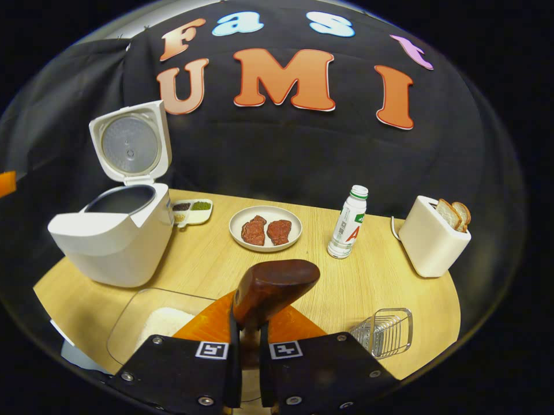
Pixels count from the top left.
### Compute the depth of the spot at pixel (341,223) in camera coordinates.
39.9 cm.

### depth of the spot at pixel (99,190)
75.6 cm.

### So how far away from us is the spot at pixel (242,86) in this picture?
52.7 cm.

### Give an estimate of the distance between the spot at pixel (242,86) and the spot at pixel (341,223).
60.6 cm.

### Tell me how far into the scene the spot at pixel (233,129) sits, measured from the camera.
62.4 cm.

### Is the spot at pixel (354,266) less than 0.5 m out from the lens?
Yes.

